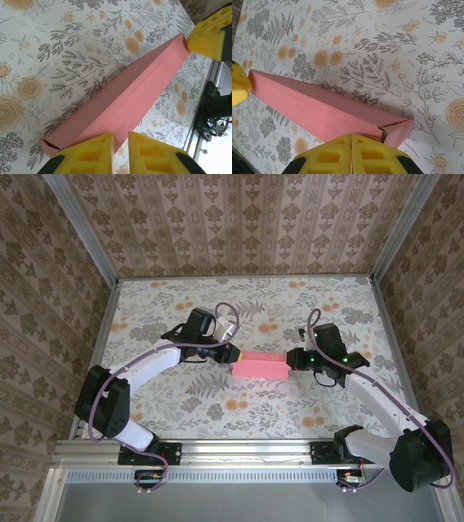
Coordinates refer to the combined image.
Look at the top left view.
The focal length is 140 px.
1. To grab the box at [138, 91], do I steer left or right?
right
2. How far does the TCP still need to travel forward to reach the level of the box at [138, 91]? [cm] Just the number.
4
